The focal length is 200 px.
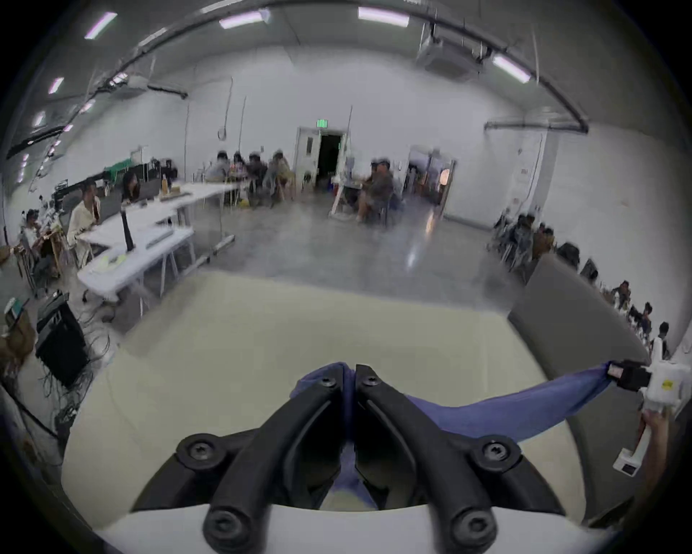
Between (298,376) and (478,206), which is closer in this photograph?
(298,376)

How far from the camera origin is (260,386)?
1.783 feet

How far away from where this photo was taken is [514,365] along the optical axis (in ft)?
2.341

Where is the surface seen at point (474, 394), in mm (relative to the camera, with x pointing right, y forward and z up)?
(483, 594, -441)

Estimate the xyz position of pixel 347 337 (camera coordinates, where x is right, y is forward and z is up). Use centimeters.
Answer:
(0.7, 79.0, -23.6)

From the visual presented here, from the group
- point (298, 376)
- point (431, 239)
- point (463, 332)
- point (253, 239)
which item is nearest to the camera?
point (298, 376)

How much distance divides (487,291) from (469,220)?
516.4cm

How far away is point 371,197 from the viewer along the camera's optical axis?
357.6 cm

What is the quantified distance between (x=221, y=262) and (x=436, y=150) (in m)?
6.639

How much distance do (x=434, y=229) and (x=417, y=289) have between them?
324.5cm

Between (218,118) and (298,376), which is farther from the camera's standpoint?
(218,118)

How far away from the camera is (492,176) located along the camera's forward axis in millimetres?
5485

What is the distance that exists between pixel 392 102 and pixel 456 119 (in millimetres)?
2138

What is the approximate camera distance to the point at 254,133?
5128 mm

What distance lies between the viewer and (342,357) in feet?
2.309

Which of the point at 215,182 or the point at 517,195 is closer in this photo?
the point at 215,182

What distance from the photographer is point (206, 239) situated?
7.783 feet

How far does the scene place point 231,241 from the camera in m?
2.369

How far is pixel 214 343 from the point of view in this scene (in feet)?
2.078

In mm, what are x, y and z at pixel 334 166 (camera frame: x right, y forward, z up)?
(-365, 5818, 3491)

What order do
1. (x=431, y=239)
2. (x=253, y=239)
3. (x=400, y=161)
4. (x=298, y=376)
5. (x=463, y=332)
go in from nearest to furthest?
(x=298, y=376) → (x=463, y=332) → (x=253, y=239) → (x=431, y=239) → (x=400, y=161)

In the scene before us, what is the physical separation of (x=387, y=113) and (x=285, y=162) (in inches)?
136.88

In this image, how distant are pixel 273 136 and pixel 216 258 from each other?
17.612 feet
